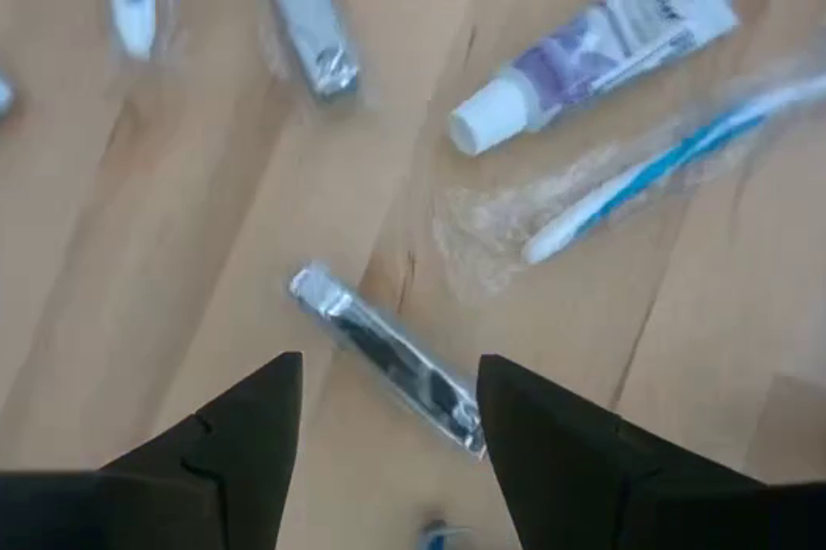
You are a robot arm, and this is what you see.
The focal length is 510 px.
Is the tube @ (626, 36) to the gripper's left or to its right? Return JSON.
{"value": "right"}

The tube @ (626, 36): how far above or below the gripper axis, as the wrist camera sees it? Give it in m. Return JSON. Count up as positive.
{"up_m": 0.073}

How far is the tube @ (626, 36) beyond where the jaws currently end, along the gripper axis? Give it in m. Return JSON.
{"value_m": 0.075}

